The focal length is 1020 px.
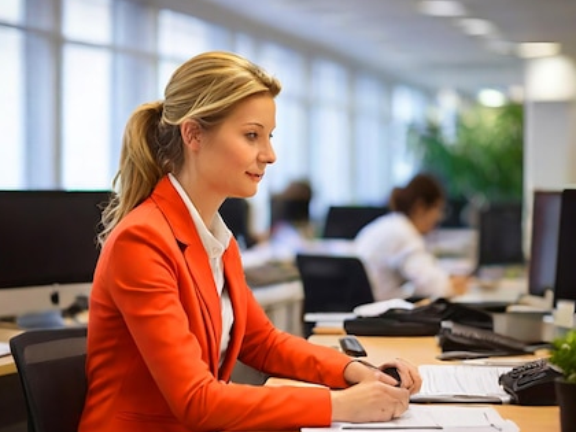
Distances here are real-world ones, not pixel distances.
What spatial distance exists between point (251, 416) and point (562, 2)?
665cm

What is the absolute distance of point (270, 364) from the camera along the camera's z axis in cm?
252

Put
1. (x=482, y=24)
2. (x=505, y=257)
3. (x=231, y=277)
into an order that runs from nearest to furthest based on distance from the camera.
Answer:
1. (x=231, y=277)
2. (x=505, y=257)
3. (x=482, y=24)

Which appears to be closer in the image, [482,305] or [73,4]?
[482,305]

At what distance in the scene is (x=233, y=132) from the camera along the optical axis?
87.2 inches

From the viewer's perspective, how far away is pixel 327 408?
1987 mm

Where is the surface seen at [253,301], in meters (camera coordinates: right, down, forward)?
(-0.09, 0.22, 2.60)

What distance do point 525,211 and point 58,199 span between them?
6.73 meters

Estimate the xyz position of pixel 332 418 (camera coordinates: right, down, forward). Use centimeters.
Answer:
(9, 40, 201)

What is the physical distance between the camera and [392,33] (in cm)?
1030

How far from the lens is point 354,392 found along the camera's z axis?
2.04 metres

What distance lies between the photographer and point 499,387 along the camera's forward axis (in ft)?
8.04

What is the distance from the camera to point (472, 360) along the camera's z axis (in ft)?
9.62

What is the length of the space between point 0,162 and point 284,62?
5.16 metres

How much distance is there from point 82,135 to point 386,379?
5.16m

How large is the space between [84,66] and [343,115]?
623 centimetres

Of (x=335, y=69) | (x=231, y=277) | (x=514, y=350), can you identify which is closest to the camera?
(x=231, y=277)

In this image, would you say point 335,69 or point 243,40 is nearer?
point 243,40

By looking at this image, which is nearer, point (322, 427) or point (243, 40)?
point (322, 427)

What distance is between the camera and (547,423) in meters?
2.12

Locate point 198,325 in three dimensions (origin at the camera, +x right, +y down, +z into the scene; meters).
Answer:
(-0.19, 0.23, 2.16)

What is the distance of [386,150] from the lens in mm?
15007

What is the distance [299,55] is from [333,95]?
139 cm
